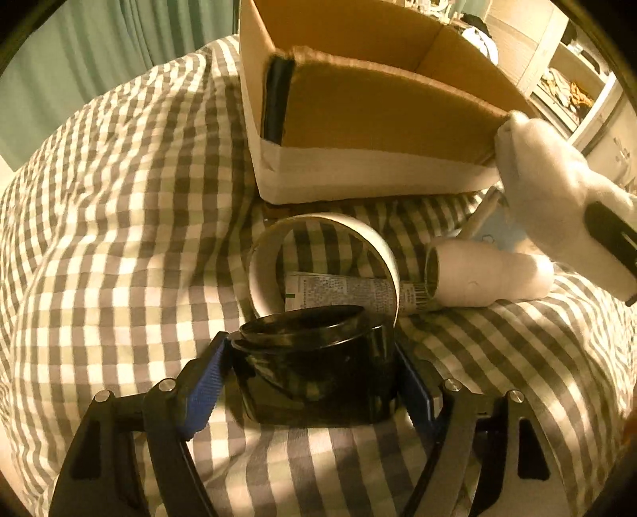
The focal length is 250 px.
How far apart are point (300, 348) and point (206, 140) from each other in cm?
17.0

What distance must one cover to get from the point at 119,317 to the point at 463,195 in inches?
10.81

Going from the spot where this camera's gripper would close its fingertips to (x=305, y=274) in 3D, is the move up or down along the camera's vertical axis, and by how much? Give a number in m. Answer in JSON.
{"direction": "up", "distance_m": 0.032}

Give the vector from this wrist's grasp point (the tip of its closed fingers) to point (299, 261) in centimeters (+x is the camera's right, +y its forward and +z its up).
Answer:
(-0.6, 2.8, 4.0)

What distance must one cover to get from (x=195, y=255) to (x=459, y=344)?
17.0cm

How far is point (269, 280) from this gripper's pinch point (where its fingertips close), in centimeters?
4.1

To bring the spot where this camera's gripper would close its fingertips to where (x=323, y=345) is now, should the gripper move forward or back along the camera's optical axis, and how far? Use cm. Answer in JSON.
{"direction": "back", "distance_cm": 5.1}

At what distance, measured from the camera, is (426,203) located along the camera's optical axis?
0.576 ft

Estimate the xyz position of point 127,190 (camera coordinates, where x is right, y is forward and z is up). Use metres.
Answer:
(-0.124, 0.127, 0.054)

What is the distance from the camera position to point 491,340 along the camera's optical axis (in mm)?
116

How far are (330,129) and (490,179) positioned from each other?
155 millimetres

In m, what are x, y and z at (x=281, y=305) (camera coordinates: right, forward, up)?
(-0.017, 0.150, -0.022)

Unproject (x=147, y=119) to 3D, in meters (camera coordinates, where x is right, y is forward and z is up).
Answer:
(-0.153, 0.161, 0.142)

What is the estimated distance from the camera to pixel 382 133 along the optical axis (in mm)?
96

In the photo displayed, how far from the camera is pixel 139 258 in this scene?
0.120m

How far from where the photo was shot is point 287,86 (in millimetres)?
66

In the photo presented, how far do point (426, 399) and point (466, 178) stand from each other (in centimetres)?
16.1

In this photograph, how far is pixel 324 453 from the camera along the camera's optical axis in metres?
0.083

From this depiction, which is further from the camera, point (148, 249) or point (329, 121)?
point (148, 249)

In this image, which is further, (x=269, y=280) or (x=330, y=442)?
(x=269, y=280)

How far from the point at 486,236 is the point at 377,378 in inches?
5.09

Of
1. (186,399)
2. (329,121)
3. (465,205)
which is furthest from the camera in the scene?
(465,205)

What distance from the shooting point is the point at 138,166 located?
0.449 feet

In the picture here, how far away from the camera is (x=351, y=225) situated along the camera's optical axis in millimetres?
116

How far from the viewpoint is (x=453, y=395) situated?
0.207 feet

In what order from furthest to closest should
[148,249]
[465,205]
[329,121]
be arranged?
[465,205] → [148,249] → [329,121]

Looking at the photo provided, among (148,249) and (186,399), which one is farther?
(148,249)
